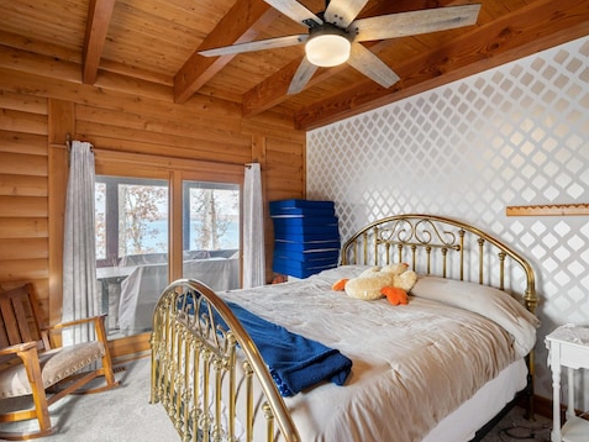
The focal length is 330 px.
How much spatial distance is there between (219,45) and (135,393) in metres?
2.79

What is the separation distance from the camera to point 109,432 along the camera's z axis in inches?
89.0

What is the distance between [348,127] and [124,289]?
10.1ft

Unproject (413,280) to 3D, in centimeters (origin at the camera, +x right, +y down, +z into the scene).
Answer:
(99, 50, 269)

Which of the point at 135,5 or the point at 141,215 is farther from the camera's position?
the point at 141,215

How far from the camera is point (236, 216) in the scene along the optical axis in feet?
13.5

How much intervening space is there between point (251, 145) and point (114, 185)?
1.59 meters

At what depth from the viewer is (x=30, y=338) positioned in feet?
8.95

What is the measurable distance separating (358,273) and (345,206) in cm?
104

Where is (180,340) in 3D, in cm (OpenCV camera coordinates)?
(-65, 69, 197)

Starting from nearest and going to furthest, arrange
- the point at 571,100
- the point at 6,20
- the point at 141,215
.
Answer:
the point at 571,100
the point at 6,20
the point at 141,215

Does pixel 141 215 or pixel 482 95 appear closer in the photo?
pixel 482 95

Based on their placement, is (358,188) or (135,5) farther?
(358,188)

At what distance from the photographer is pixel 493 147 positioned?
8.57ft

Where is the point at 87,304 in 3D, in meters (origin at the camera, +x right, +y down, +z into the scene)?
(-1.85, 0.75, 3.08)

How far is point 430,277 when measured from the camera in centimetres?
278

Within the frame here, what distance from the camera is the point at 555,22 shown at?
2050mm

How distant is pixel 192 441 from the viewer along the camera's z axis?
1.82 metres

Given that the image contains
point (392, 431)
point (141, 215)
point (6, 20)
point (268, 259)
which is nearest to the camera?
point (392, 431)

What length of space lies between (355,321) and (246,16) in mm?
2062

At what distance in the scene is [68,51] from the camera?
9.87 ft

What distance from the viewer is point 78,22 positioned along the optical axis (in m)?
2.57

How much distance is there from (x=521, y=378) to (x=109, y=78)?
4.23 m
